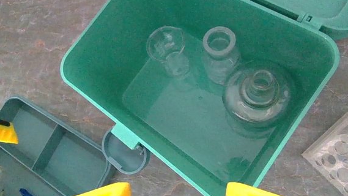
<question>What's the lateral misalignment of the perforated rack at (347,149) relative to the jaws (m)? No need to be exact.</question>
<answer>0.17 m to the right.</answer>
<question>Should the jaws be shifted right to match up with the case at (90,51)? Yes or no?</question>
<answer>No.</answer>
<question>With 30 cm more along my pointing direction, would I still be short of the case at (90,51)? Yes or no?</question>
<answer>No.</answer>
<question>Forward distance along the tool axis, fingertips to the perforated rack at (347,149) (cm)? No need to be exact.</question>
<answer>13 cm.</answer>
